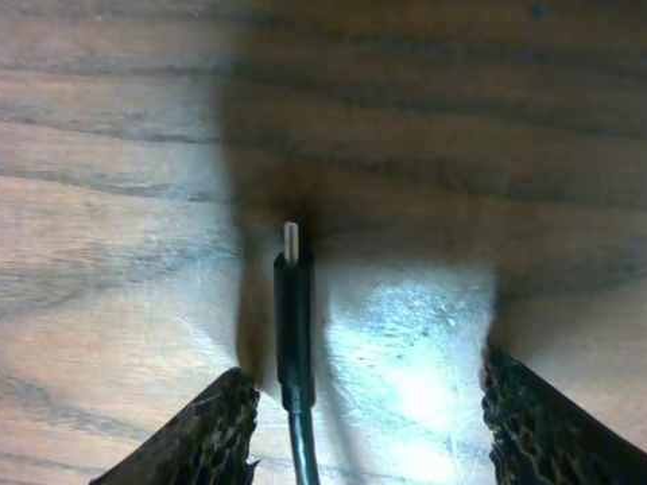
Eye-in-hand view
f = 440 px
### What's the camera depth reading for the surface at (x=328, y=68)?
0.068 metres

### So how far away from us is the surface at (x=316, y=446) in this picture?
0.110 metres

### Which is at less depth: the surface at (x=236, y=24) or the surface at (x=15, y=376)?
the surface at (x=236, y=24)

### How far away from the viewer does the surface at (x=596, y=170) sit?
0.069 metres

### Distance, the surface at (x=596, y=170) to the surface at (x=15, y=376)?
0.134 metres

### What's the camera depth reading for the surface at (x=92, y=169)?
0.082 metres

